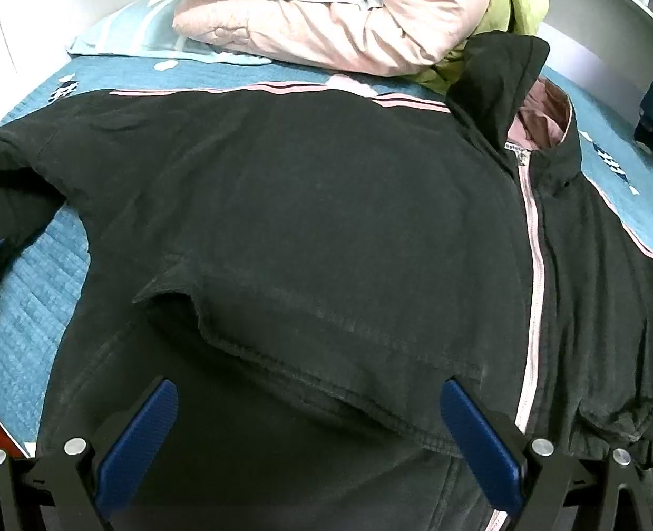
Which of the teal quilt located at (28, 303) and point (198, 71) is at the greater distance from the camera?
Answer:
Point (198, 71)
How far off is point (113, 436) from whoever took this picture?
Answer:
66 mm
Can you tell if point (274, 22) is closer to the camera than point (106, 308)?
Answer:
No
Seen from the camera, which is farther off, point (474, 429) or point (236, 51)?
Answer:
Point (236, 51)
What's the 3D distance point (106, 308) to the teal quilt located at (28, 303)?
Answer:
123 mm
